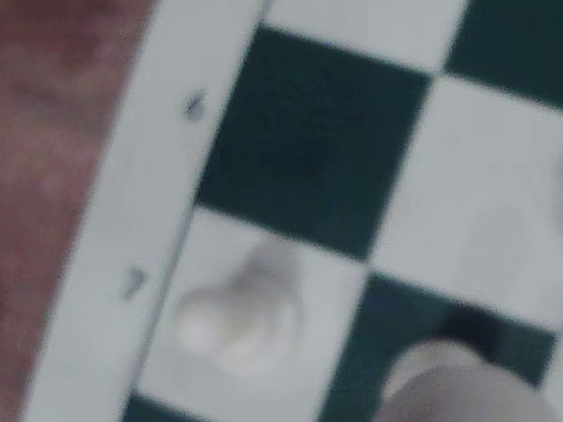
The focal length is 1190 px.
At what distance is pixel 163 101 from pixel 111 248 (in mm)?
30

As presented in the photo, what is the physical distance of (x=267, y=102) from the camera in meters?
0.22

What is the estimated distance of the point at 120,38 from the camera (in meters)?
0.23

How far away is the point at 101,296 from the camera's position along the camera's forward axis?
22.6 cm

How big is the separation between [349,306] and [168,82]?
0.06 m

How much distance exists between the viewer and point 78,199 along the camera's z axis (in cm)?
23.0

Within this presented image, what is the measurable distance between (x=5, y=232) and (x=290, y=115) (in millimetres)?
64

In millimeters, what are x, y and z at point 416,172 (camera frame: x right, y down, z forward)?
(24, -7, 210)

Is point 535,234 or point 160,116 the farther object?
point 160,116

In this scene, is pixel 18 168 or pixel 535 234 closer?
pixel 535 234

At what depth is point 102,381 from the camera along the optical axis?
0.22 metres

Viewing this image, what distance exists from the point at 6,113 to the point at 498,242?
104mm

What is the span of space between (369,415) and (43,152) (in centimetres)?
8.4

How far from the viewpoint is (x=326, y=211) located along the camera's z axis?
21.5 centimetres

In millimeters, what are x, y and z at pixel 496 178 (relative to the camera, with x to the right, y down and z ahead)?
(38, -6, 206)

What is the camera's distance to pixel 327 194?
215mm

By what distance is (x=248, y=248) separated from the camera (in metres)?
0.22

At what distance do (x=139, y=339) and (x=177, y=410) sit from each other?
0.02 metres

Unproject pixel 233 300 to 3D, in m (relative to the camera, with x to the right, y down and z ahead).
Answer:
(-0.008, 0.015, 0.192)

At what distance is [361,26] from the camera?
0.22m
